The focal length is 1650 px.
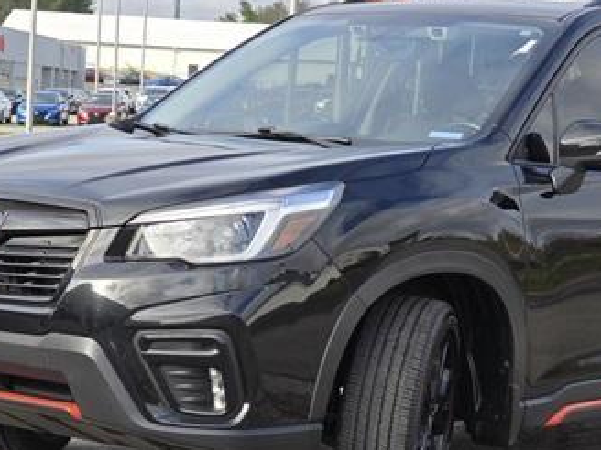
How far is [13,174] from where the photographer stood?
521 centimetres

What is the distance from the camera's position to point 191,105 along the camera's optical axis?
21.2ft

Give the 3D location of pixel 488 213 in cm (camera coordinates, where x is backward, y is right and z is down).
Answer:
(-541, 62, -4)

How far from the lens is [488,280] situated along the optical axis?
539cm

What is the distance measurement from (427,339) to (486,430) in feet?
2.19

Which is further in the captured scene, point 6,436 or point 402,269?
point 6,436

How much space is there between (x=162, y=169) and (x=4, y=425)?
109 centimetres

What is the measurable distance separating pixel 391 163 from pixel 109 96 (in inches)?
2577

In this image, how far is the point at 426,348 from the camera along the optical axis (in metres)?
5.14

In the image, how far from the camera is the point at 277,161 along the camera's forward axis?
5.21 meters

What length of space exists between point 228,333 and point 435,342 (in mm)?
754

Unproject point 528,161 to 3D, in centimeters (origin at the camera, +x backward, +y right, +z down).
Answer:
(-566, 79, -22)

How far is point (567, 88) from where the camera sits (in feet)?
19.4

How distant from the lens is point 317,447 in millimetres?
5028

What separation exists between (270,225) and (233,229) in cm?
11

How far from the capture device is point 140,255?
4852mm

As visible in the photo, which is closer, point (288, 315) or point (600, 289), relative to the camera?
point (288, 315)

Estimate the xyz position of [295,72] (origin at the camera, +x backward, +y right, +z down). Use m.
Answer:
(-6.40, -0.02, -0.59)

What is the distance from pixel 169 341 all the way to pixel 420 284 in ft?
3.25

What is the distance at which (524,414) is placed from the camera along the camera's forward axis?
5.62 meters

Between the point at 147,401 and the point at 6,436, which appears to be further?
the point at 6,436
